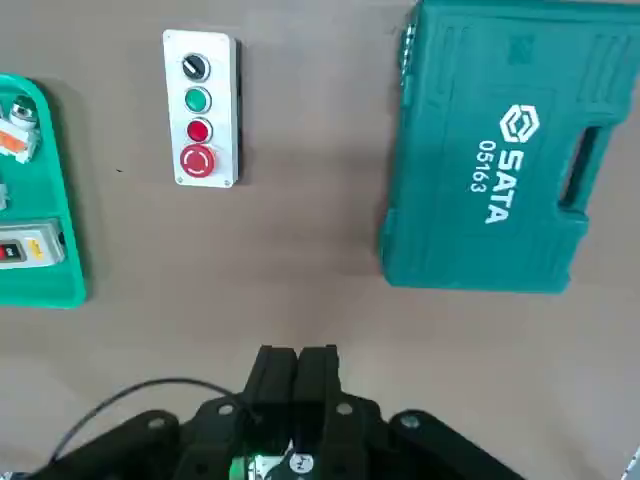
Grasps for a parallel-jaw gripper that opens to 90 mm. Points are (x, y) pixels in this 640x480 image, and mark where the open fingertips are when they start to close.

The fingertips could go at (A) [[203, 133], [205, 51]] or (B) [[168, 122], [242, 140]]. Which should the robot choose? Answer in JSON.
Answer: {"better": "B", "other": "too_narrow"}

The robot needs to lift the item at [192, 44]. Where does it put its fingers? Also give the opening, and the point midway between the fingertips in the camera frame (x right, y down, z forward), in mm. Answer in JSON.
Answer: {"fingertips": [[168, 110], [244, 115]], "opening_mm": 90, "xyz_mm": [-138, -155, 455]}

